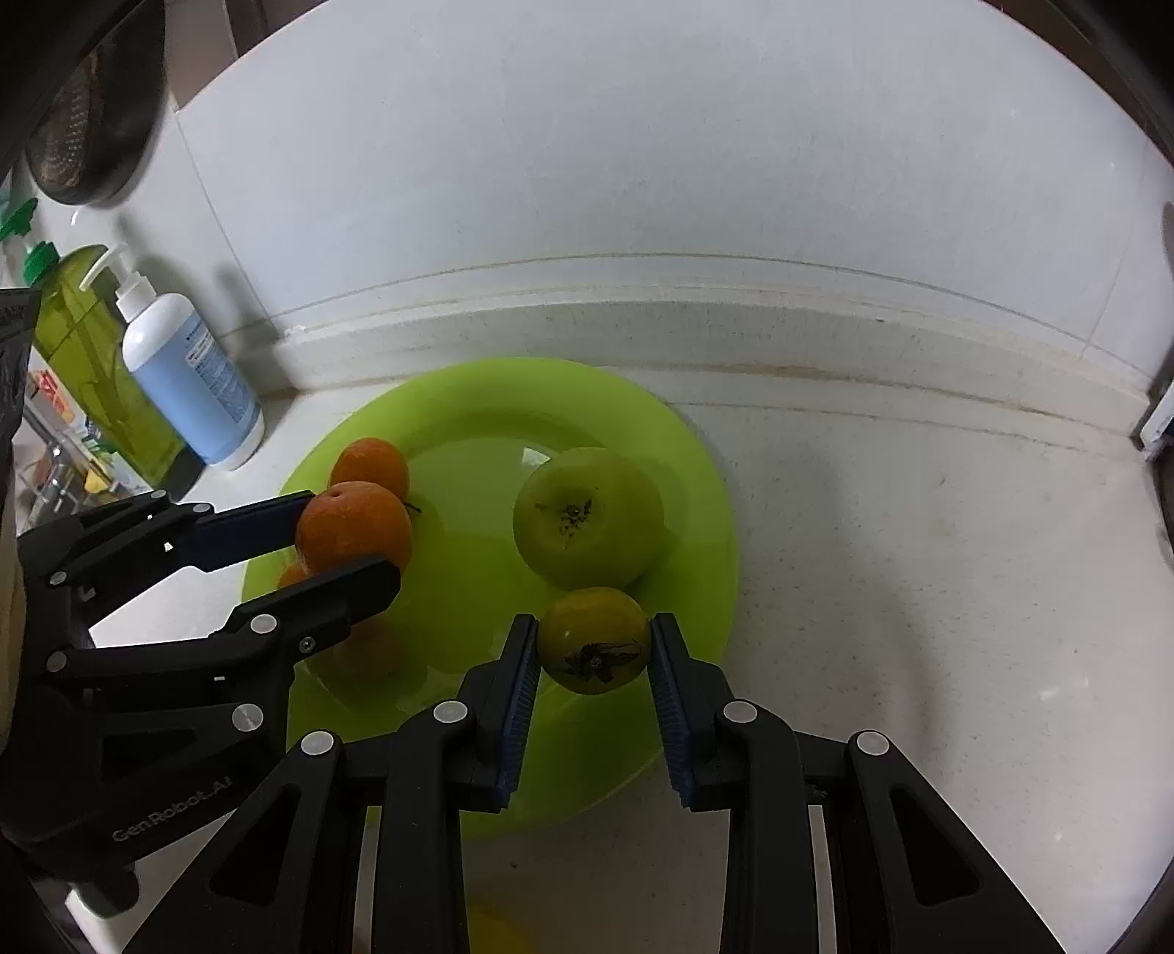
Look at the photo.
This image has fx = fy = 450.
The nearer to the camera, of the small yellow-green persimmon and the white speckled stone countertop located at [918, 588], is the small yellow-green persimmon.
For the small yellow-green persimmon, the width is 29 mm.
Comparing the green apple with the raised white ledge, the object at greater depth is the raised white ledge.
